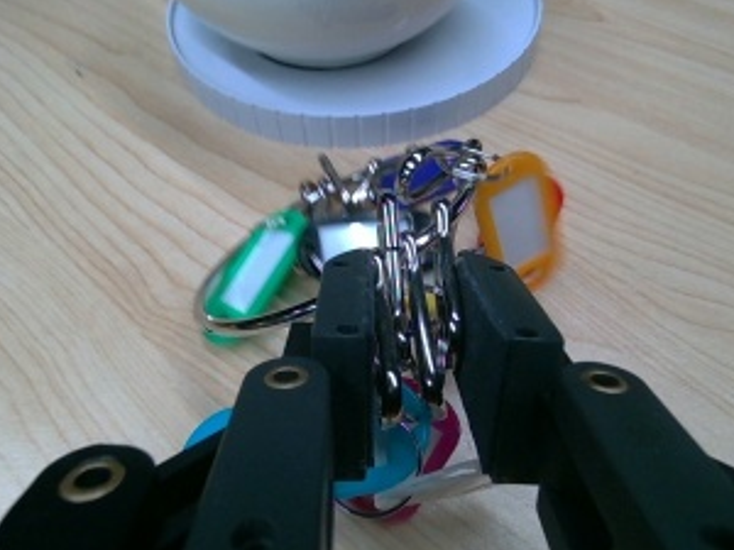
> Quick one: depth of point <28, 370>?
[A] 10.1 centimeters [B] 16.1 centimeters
[B]
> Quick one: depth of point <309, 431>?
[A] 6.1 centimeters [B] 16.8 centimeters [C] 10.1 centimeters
[A]
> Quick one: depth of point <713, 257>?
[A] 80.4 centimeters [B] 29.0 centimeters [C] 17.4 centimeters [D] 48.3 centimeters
[C]
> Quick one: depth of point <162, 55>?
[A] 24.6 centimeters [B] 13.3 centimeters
[A]
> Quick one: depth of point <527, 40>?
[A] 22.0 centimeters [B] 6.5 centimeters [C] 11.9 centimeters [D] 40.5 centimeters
[A]
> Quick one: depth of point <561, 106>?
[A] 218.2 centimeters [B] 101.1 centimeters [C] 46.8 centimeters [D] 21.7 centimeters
[D]
